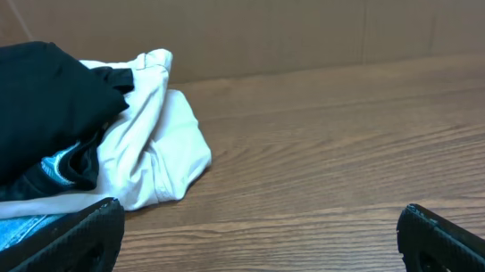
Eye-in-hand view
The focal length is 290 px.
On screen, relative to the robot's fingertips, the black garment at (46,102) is higher.
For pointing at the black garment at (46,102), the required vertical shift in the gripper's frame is down.
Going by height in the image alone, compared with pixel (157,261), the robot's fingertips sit higher.
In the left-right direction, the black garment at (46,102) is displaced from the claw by 22.4 centimetres to the left.
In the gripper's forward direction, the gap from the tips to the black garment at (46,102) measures 20.0 centimetres.
